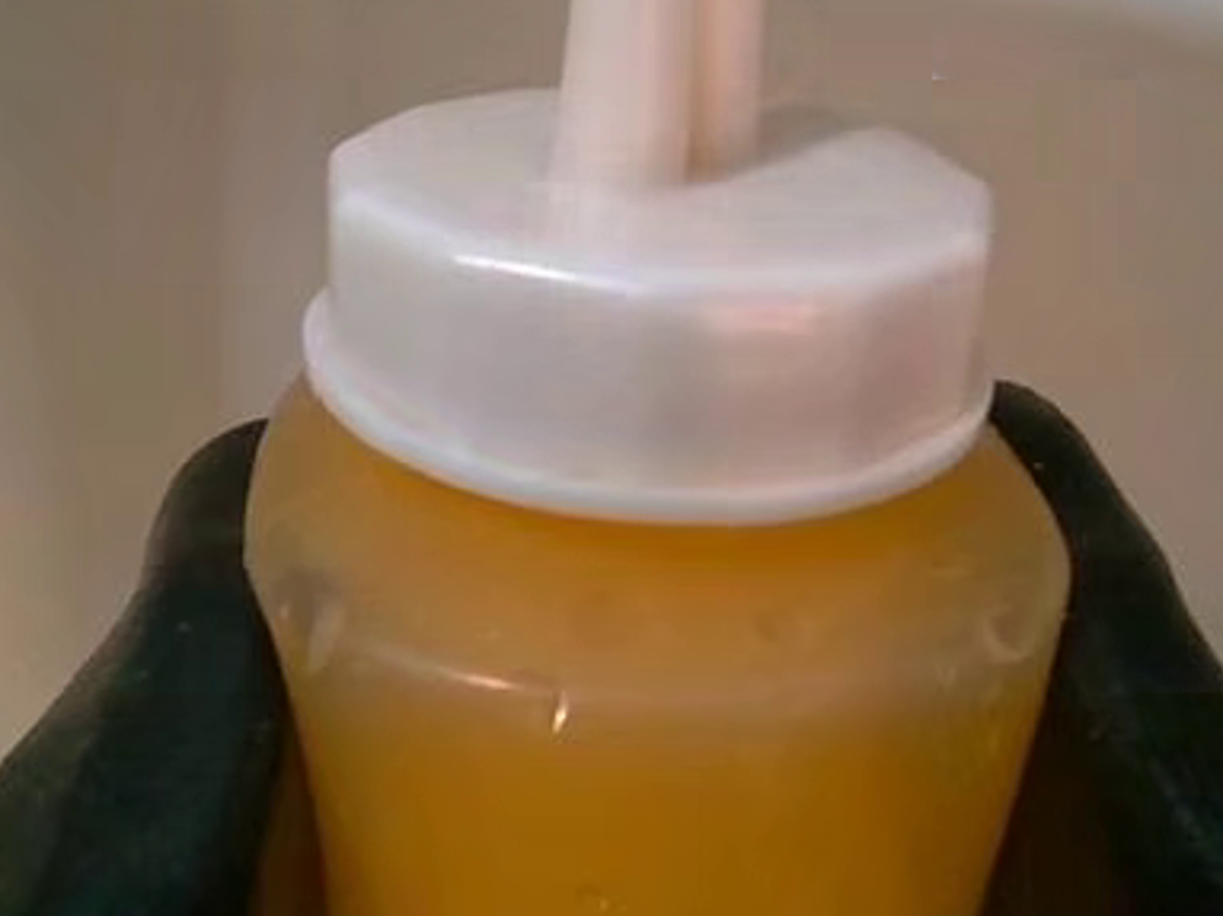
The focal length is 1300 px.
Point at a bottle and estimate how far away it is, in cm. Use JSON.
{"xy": [656, 566], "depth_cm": 5.9}
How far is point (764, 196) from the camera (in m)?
0.061
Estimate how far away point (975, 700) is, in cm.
6.0
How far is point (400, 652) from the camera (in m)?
0.059
